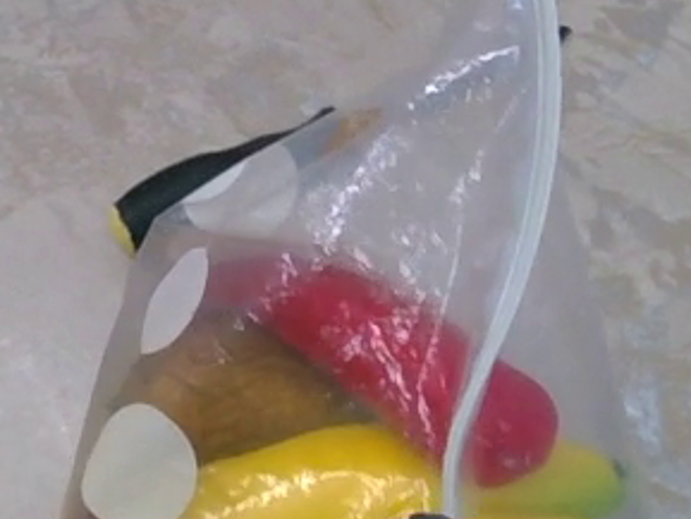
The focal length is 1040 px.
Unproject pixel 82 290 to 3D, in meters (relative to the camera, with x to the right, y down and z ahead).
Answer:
(-0.106, 0.012, 0.406)

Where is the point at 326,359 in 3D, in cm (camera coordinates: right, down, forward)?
(-0.5, 2.3, 24.2)

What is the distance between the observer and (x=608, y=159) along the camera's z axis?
1.418ft

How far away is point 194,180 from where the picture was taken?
39.4 centimetres

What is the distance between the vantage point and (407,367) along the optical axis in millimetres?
240

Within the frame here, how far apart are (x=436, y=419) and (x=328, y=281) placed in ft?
0.133

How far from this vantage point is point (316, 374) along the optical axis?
24.1cm

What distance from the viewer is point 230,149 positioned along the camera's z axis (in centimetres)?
40.7

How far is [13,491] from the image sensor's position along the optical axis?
1.228ft

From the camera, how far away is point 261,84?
0.443m

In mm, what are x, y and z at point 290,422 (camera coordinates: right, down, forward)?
(-13, 37, 236)

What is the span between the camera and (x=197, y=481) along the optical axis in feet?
0.757

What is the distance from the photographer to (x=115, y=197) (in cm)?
42.2
